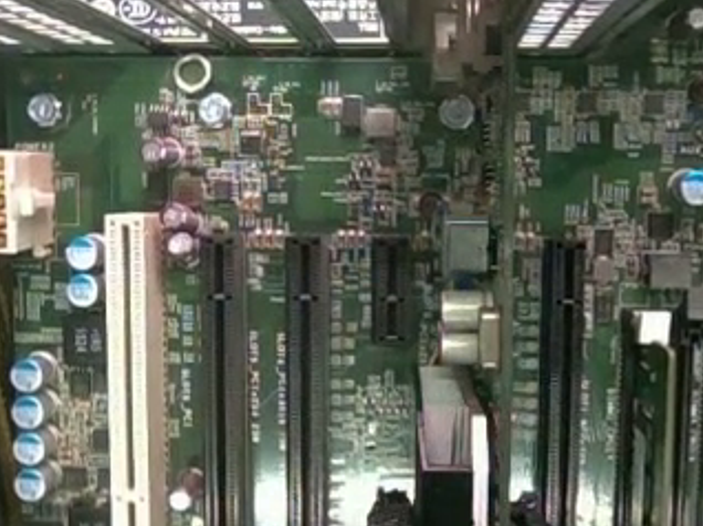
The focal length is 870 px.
What's the distance from my viewpoint to the point at (328,195)? Tell me briefly.

About 8.4in.

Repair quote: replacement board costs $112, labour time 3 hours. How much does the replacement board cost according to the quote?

The replacement board costs $112.

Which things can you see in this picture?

I can see green circuit board, black slots, a cream-coloured slot, blue-topped capacitors, a white connector, screws and metal slats.

Does the spot at pixel (591,56) or the spot at pixel (200,18) sit farther from the camera? Tell me briefly.

Probably the spot at pixel (591,56).

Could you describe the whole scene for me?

This is a close view of green computer circuit boards packed with small electronic parts. Several long black slots and one long cream-coloured slot run up and down the picture, with round blue-topped capacitors at the left. Metal slats with openings run along the top edge.

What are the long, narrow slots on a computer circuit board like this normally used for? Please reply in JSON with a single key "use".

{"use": "plugging in expansion cards"}

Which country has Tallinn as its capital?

Estonia

